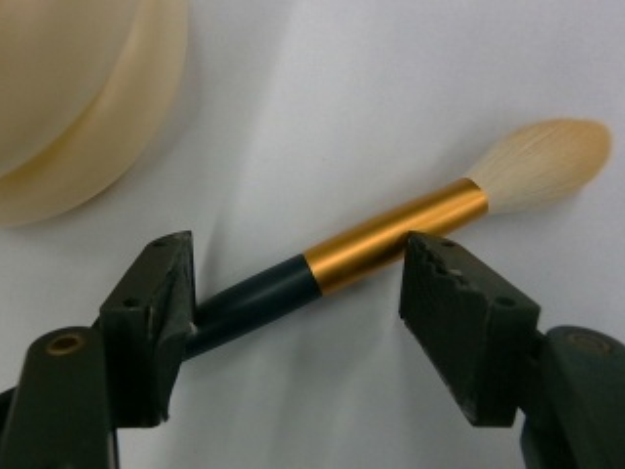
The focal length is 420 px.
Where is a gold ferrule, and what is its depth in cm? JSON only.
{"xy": [366, 249], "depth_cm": 9.7}
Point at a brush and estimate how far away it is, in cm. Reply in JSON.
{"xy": [540, 165], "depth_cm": 9.7}
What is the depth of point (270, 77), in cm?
11.9
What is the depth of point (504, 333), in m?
0.064
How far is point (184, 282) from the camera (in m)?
0.087
